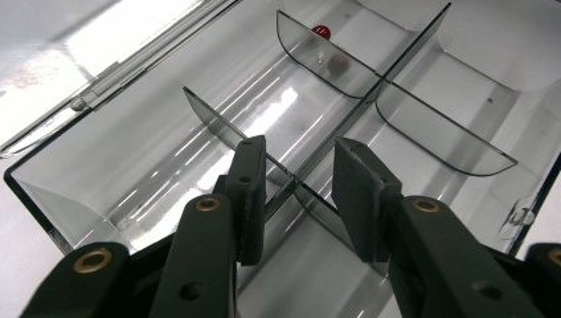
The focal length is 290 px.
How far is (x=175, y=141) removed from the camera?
0.136m

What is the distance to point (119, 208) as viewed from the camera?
0.406 feet

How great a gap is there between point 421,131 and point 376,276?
68 mm

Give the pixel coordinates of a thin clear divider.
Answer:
[369, 90]

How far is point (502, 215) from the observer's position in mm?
124

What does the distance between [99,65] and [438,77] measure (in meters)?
0.182

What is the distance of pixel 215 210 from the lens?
0.061 metres

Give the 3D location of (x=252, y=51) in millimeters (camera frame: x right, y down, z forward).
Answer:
(-16, -60, 158)

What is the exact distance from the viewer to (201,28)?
161 millimetres

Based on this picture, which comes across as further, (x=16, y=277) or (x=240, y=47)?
(x=240, y=47)

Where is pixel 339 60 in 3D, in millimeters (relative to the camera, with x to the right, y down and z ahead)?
(27, -45, 131)

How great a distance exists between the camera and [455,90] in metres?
0.149

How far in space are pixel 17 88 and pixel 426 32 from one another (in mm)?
209

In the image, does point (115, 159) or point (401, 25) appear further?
point (401, 25)

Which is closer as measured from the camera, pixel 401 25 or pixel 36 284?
pixel 36 284

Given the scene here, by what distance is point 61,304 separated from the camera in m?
0.041

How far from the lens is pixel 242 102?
0.145 meters

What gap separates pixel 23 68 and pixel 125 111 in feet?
0.219
